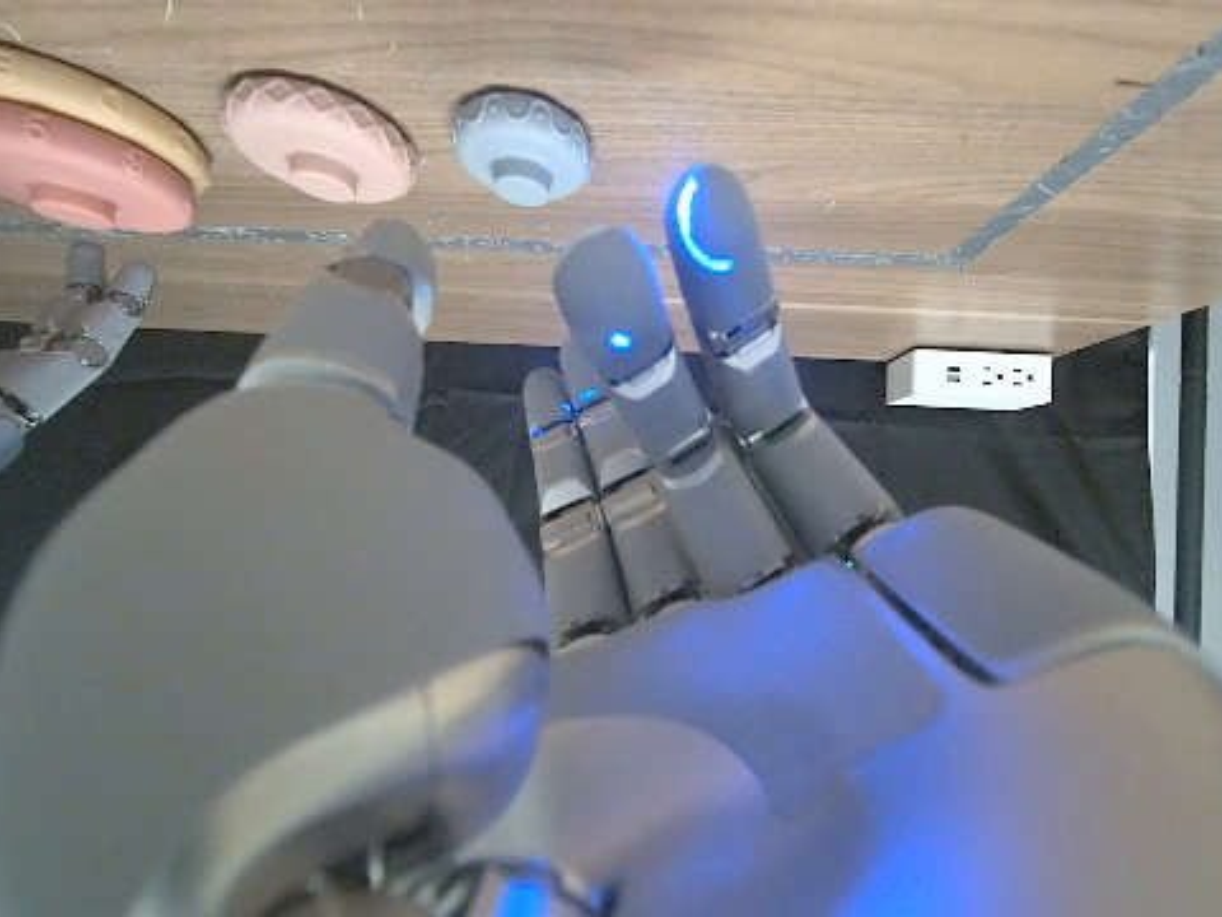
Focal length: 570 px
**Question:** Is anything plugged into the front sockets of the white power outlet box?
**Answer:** No, they are empty.

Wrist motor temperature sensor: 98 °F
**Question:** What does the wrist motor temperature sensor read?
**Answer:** 98 °F

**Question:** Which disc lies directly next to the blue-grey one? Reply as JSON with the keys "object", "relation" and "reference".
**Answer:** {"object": "light pink disc", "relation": "next to", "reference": "blue-grey disc"}

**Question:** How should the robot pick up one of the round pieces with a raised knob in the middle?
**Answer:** Grip it gently by its opposite edges.

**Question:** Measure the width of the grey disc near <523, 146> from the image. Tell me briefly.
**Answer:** 6 centimetres

